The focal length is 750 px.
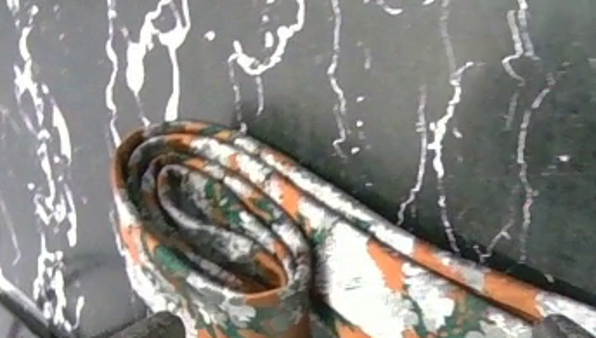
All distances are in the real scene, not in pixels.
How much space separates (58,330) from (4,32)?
7.18 inches

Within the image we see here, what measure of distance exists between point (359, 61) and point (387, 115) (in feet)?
0.059

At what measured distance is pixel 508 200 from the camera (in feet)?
0.646

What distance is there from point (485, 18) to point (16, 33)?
0.924 feet

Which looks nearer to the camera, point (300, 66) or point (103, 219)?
point (300, 66)

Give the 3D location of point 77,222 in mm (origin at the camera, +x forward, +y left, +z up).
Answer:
(410, 114, -29)

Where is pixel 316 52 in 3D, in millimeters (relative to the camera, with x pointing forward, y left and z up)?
(239, -6, 36)

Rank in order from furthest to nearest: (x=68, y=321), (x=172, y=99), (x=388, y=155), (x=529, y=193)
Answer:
(x=68, y=321) → (x=172, y=99) → (x=388, y=155) → (x=529, y=193)

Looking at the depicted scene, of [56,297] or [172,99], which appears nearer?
[172,99]

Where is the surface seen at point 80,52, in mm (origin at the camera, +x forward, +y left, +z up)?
(356, 96, 51)

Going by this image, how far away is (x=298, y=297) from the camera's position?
0.748 feet

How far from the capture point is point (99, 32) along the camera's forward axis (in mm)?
338

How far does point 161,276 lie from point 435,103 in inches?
4.06

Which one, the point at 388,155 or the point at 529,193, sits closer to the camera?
the point at 529,193

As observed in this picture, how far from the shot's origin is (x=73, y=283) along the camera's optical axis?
0.436 meters

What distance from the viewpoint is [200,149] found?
279 mm

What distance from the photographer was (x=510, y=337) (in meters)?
0.189

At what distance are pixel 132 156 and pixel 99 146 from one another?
0.097 metres

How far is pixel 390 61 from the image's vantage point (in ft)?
0.711

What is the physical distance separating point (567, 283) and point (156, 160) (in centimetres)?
15.3

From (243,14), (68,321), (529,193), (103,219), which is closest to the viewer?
(529,193)

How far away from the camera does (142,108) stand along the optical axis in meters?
0.328

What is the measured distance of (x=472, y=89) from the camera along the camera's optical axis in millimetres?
198
